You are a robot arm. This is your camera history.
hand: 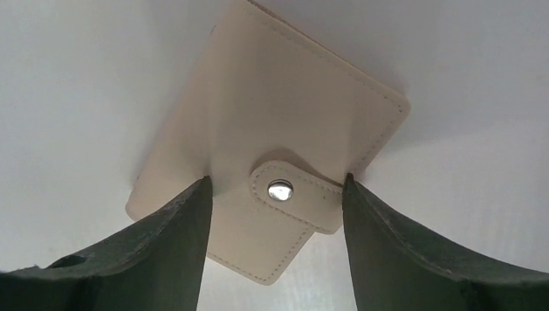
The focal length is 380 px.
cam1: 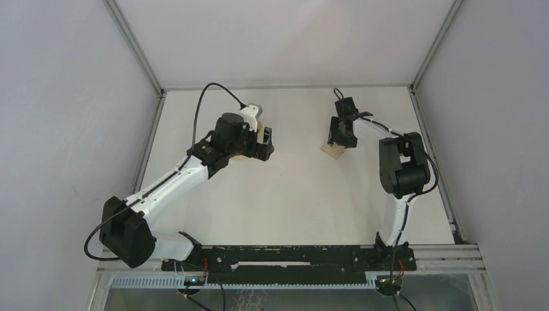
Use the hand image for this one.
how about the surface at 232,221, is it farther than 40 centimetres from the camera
No
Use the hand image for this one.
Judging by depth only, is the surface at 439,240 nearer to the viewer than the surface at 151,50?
Yes
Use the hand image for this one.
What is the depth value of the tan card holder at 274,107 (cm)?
14.3
